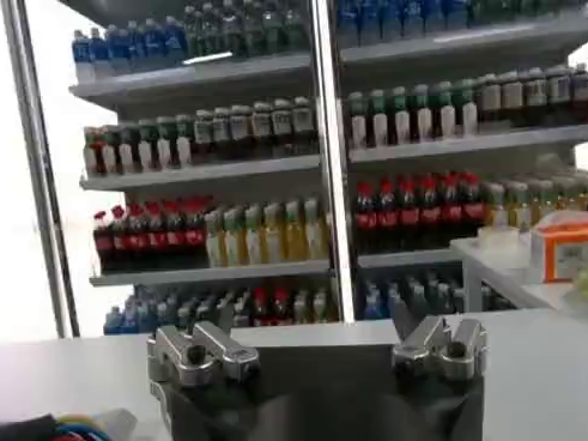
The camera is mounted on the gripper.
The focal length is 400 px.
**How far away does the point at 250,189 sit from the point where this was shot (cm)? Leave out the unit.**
171.8

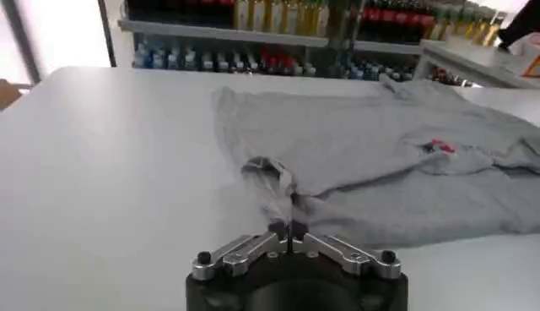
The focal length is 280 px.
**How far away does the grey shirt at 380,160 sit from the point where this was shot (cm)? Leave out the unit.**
33.6

